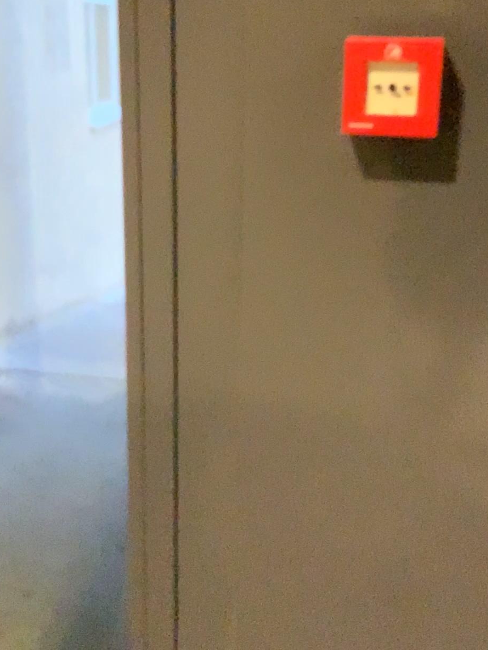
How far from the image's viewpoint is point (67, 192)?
3.39 metres

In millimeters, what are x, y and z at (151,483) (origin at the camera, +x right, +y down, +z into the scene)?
(-107, 182, 1016)

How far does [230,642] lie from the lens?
3.46 feet

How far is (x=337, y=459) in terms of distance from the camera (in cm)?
94

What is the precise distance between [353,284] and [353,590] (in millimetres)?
360

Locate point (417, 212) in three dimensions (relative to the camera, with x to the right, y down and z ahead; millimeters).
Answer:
(171, -110, 834)

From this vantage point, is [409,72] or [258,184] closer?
[409,72]

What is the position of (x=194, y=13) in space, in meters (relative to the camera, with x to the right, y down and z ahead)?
(-0.05, -0.30, 0.82)

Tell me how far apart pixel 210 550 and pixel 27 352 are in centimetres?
288

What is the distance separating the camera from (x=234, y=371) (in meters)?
0.94

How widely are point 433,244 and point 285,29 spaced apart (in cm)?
25

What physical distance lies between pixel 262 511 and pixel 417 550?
0.18 meters

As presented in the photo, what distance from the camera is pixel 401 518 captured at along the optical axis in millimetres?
948

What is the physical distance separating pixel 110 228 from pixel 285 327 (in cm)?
258

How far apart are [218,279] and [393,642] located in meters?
0.46

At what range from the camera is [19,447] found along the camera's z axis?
3.24m

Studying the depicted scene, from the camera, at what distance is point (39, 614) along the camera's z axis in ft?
7.78

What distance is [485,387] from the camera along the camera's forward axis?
88 cm

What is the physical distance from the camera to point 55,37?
321cm

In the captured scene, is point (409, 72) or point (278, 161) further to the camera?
point (278, 161)
